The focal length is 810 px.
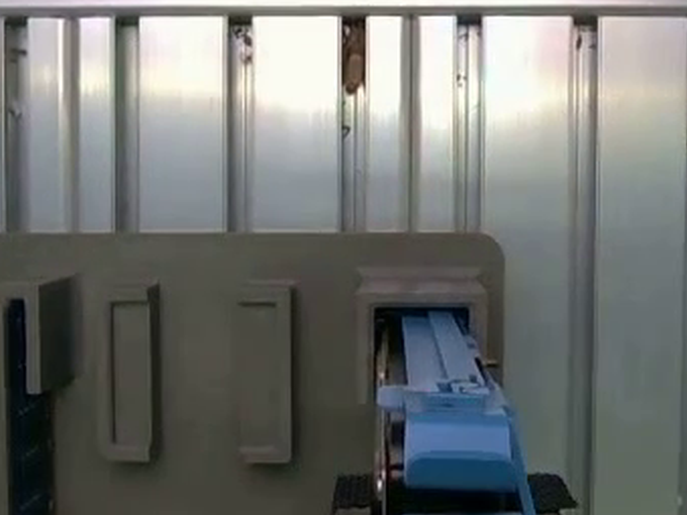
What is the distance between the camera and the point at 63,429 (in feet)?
0.944

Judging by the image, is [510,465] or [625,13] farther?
[625,13]

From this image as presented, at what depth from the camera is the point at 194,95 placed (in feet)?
0.924

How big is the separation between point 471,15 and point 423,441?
0.183m

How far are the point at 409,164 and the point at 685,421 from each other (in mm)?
133

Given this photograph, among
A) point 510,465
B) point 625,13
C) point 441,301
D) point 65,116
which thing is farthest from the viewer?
point 65,116

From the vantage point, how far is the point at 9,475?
0.263 metres

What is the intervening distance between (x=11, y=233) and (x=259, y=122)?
0.308 feet

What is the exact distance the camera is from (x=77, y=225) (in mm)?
290

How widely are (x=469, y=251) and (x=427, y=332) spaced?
62mm

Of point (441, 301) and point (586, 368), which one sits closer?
point (441, 301)

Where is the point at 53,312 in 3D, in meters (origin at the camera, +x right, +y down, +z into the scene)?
(-0.094, 0.017, 0.269)

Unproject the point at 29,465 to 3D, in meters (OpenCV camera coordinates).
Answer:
(-0.102, 0.068, 0.273)

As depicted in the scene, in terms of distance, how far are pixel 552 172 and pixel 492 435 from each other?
6.26 inches

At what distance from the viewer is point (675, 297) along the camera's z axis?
27.3 cm

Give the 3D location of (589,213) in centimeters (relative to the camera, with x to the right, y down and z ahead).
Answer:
(8.5, -1.6, 27.4)

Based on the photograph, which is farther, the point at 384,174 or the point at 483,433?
the point at 384,174

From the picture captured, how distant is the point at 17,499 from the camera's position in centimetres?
26.6

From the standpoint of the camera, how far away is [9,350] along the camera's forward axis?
26.0cm

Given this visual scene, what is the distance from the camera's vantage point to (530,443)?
0.282 meters

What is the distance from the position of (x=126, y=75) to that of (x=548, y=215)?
15.7cm

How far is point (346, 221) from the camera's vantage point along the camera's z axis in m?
0.282

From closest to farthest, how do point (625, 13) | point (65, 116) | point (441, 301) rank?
point (441, 301)
point (625, 13)
point (65, 116)
